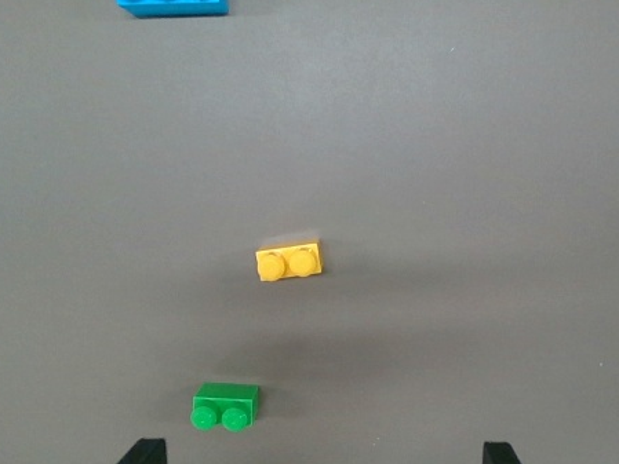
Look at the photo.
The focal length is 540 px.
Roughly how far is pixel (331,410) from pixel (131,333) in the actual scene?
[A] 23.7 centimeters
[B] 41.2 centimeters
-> A
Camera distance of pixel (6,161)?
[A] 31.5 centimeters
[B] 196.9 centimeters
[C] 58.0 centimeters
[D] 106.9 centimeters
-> C
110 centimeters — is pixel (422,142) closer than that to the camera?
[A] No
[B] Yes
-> B
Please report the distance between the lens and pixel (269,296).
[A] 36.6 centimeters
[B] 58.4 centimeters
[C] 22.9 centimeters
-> B
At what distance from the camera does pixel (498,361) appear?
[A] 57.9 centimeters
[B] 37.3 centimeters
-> A
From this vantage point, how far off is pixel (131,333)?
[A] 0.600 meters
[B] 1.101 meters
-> A
